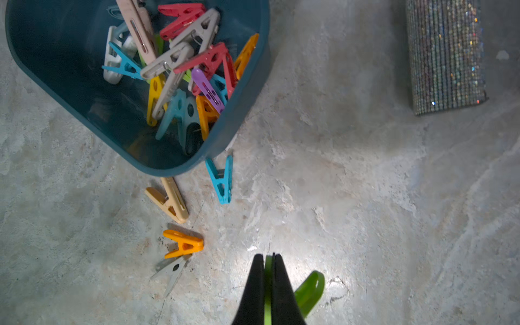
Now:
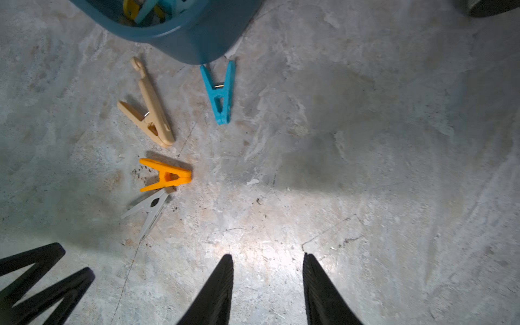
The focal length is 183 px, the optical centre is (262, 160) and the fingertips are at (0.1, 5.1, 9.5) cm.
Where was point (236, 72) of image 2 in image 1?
[233, 161]
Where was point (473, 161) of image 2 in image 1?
[435, 232]
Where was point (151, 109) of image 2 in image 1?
[169, 193]
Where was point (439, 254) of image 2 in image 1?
[414, 313]
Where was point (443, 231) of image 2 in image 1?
[415, 292]
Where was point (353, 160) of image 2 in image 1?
[332, 231]
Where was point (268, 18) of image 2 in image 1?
[255, 119]
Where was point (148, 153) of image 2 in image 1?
[169, 225]
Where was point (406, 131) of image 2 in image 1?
[375, 208]
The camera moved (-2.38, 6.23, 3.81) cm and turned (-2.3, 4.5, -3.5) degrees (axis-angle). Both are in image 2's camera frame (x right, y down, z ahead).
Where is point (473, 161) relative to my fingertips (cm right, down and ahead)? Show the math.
In image 1: (435, 232)
Lens distortion: small
With the camera's turn undone = (435, 232) rotated by (2.3, -4.5, 3.5) degrees = (403, 228)
Disparity in x = 403 - 473 = -70 px
Pixels from centre = 403 - 262 = 141 px
Depth = (focal length · move right - pixels from centre · move ahead) / disparity = (183 · (-2.38) - 141 · 3.81) / (-70) = (-435.54 - 537.21) / (-70) = -972.75 / (-70) = 13.9 cm
Right of the camera ≈ 16.2 cm
Down from the camera ≈ 0.0 cm
From the fingertips = (right, down, depth) - fingertips = (16.2, 0.0, 13.9) - (0.1, 5.1, 9.5) = (16.1, -5.1, 4.4) cm
Between the fingers? no
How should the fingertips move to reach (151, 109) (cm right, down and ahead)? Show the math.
In image 1: (169, 193)
Lens distortion: small, but non-square pixels can throw off triangulation
Depth by eye ≈ 16.0 cm
Right of the camera ≈ -9.7 cm
Down from the camera ≈ -4.2 cm
From the fingertips = (right, down, depth) - fingertips = (-9.7, -4.2, 16.0) - (0.1, 5.1, 9.5) = (-9.8, -9.3, 6.5) cm
Between the fingers? no
